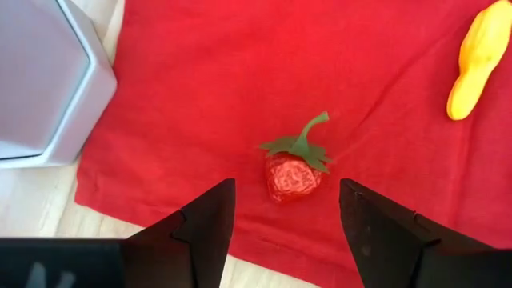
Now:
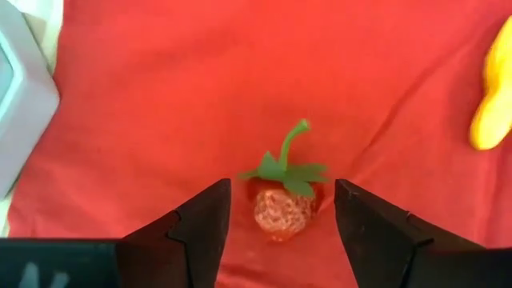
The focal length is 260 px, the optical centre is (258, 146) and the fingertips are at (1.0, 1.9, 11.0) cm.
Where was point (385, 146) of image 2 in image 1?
[377, 119]
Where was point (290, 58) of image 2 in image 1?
[303, 52]
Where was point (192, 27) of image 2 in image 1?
[224, 27]
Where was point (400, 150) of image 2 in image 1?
[389, 122]
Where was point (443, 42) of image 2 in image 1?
[426, 35]
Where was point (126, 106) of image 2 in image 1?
[170, 89]
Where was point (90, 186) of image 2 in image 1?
[139, 151]
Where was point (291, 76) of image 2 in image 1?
[303, 66]
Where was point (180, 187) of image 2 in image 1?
[212, 153]
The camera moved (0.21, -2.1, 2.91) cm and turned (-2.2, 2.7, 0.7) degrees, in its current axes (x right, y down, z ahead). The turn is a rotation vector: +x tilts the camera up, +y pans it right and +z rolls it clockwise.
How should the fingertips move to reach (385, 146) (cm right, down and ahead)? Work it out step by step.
Match in image 1: (377, 119)
Lens distortion: small
Corrected for the turn = (377, 119) rotated by (2.2, -2.7, -0.7) degrees = (363, 108)
Shift in y = 108 − 146 = -38 px
Pixels from centre = 108 − 146 = -38 px
Depth = (focal length × move down − pixels from centre × move ahead) ÷ shift = (260 × (-2.1) − (-38) × 2.91) ÷ (-38) = (-546 − (-110.58)) ÷ (-38) = -435.42 ÷ (-38) = 11.5 cm
Right of the camera = (x − centre x) × depth ÷ focal length = (385 − 258) × 11.5 ÷ 260 = 5.6 cm
Down from the camera = (y − centre y) × depth ÷ focal length = (146 − 146) × 11.5 ÷ 260 = 0.0 cm
Offset = (right, down, depth) − fingertips = (5.6, 0.0, 11.5) − (1.0, 1.9, 11.0) = (4.6, -1.9, 0.5) cm
Between the fingers? maybe
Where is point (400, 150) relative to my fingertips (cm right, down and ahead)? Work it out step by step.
Match in image 1: (389, 122)
Lens distortion: small
Corrected for the turn = (389, 122) rotated by (2.2, -2.7, -0.7) degrees = (374, 111)
Shift in y = 111 − 150 = -39 px
Pixels from centre = 111 − 146 = -35 px
Depth = (focal length × move down − pixels from centre × move ahead) ÷ shift = (260 × (-2.1) − (-35) × 2.91) ÷ (-39) = (-546 − (-101.85)) ÷ (-39) = -444.15 ÷ (-39) = 11.4 cm
Right of the camera = (x − centre x) × depth ÷ focal length = (400 − 258) × 11.4 ÷ 260 = 6.2 cm
Down from the camera = (y − centre y) × depth ÷ focal length = (150 − 146) × 11.4 ÷ 260 = 0.2 cm
Offset = (right, down, depth) − fingertips = (6.2, 0.2, 11.4) − (1.0, 1.9, 11.0) = (5.2, -1.7, 0.4) cm
Between the fingers? no
